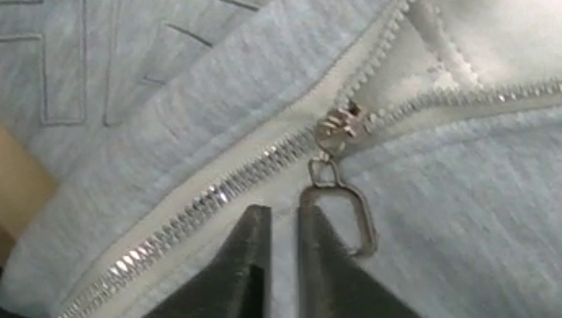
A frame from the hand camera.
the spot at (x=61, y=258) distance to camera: 206 millimetres
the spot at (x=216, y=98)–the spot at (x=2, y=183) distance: 137 millimetres
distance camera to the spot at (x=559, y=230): 150 millimetres
